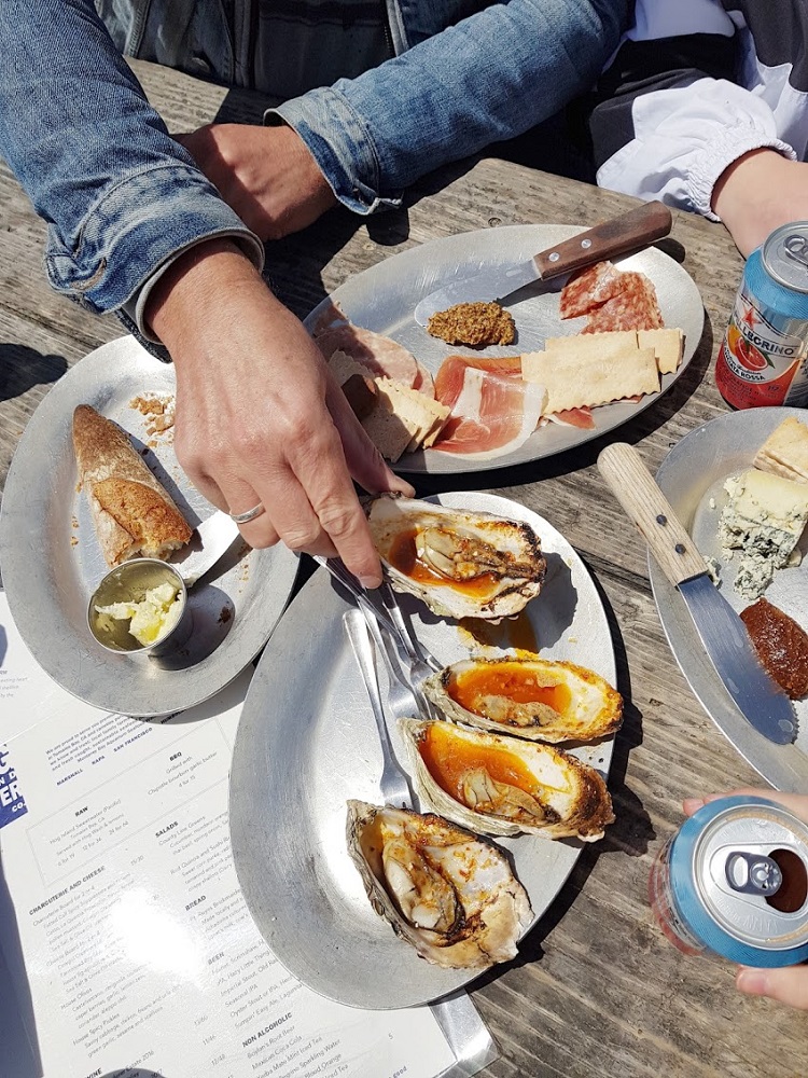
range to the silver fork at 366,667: 0.485 m
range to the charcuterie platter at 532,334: 0.586 m
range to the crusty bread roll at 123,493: 0.538 m
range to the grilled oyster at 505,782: 0.447 m
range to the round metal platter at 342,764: 0.470 m
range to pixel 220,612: 0.524 m
